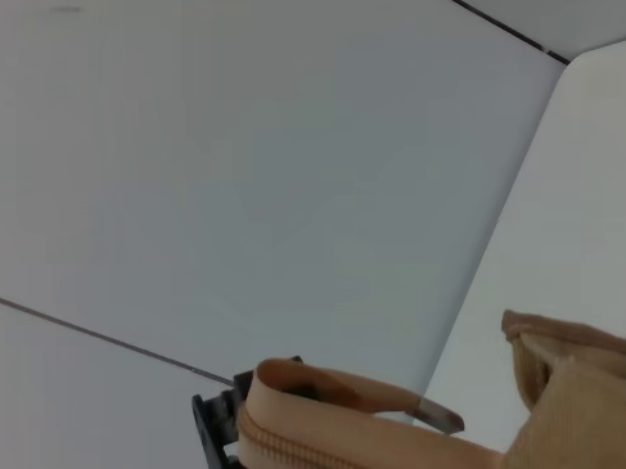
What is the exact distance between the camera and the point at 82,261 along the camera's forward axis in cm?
65.4

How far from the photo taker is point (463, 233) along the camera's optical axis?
0.740m

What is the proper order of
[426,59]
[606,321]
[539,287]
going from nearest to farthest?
[606,321] → [539,287] → [426,59]

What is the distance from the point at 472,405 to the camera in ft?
2.093

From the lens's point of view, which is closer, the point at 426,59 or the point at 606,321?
the point at 606,321

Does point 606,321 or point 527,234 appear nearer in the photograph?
point 606,321

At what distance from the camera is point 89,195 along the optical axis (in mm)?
651

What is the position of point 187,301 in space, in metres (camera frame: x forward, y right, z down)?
(0.678, -0.109, 0.058)

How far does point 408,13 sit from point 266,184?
20.3cm

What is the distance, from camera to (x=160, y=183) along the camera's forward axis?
665mm

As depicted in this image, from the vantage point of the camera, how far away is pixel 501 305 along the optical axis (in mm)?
661

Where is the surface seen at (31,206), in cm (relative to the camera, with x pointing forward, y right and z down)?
(64.1, -22.6, -2.3)

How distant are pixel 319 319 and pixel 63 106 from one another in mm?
283

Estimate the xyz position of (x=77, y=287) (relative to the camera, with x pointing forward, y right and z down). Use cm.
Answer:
(65.5, -19.4, 4.4)

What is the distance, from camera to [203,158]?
67.3cm

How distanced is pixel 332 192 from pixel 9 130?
271 mm

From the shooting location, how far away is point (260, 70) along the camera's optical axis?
0.680 m

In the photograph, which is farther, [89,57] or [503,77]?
[503,77]

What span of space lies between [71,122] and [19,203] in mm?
77

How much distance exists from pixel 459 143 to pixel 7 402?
0.455m

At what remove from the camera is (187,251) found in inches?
26.58

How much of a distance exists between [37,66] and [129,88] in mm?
71

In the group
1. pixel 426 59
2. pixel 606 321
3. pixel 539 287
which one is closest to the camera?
pixel 606 321
